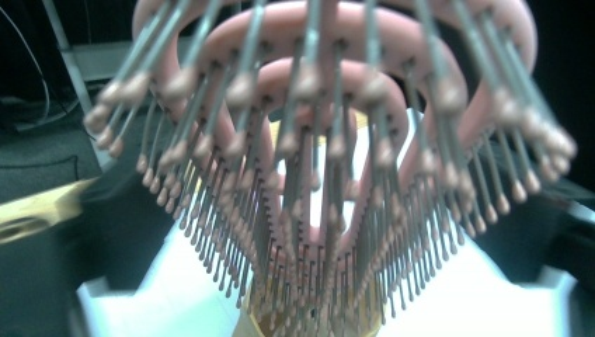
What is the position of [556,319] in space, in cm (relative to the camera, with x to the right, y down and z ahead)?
(21.7, 12.7, 25.5)

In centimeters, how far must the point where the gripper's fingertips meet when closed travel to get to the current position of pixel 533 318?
27.4

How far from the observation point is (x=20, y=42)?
3.581 ft

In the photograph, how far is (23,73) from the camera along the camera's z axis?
3.816ft

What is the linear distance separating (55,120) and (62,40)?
1.507 feet

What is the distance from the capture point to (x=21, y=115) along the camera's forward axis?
4.552 ft

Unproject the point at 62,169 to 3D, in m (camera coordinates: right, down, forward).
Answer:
(-0.922, 0.001, 1.184)

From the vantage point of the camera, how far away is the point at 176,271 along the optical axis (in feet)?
0.803

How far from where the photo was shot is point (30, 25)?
3.524 feet

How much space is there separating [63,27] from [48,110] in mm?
490

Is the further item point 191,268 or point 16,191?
point 16,191

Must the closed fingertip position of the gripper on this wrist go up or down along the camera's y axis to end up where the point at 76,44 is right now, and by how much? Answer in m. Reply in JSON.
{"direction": "up", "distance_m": 0.488}

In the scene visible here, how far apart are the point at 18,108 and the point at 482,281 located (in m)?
1.906

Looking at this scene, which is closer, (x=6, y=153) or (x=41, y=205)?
(x=41, y=205)

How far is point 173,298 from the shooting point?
0.228 meters

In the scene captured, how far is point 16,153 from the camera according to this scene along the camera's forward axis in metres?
1.213

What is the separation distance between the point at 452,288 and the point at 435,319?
3.7cm

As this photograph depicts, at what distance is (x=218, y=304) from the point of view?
23.0cm

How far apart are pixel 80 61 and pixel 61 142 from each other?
35.9 centimetres

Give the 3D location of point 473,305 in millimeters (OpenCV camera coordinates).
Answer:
(149, 115, 255)

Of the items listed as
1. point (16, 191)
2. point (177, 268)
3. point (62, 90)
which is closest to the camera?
point (177, 268)

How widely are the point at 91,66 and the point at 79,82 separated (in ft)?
0.274

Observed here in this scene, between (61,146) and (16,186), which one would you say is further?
(61,146)

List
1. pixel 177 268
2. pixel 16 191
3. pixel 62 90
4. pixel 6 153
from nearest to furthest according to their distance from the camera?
pixel 177 268 < pixel 16 191 < pixel 6 153 < pixel 62 90

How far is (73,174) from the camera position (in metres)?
1.171

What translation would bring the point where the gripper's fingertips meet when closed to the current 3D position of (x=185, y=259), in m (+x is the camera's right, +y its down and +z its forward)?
(-0.098, 0.080, 0.146)

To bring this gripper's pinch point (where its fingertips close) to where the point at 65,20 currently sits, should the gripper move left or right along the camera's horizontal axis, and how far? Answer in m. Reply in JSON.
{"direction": "left", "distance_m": 0.875}
